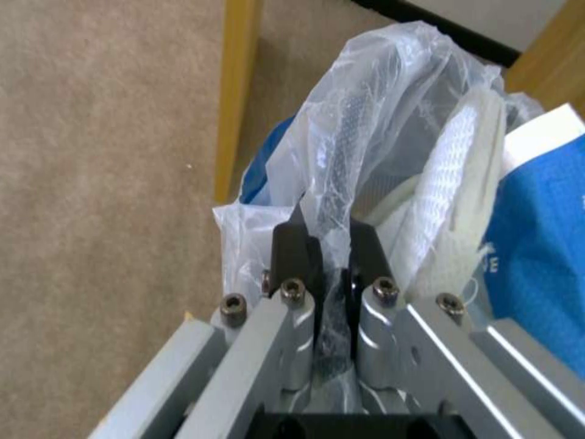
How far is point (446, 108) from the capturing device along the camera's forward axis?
0.513 feet

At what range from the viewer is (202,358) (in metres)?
0.078

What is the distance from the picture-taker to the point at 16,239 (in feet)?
1.412

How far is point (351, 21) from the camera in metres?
0.878

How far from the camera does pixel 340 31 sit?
33.06 inches

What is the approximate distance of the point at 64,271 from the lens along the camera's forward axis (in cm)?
43.0

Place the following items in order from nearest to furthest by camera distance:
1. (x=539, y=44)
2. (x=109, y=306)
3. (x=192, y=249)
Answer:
(x=109, y=306), (x=192, y=249), (x=539, y=44)

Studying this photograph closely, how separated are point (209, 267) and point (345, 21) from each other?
0.693 m

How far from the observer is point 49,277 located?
42.2cm

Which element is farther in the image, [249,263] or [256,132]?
[256,132]

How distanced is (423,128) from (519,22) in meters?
1.077

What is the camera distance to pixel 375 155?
0.156 metres

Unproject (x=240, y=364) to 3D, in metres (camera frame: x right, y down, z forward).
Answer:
(-0.012, 0.026, 0.070)

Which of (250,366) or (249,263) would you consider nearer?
(250,366)

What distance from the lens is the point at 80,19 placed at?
0.613 metres

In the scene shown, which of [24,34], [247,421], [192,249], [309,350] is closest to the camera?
[247,421]

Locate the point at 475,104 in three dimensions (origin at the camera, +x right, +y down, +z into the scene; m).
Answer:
(0.084, -0.040, 0.135)

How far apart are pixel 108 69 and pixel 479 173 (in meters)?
0.669

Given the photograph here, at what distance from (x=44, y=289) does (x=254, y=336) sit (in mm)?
482

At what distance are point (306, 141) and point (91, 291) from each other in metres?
0.427

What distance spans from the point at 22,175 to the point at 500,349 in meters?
0.625

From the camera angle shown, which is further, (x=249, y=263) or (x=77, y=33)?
(x=77, y=33)

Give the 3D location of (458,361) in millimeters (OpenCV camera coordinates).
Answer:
(40, 25, 70)
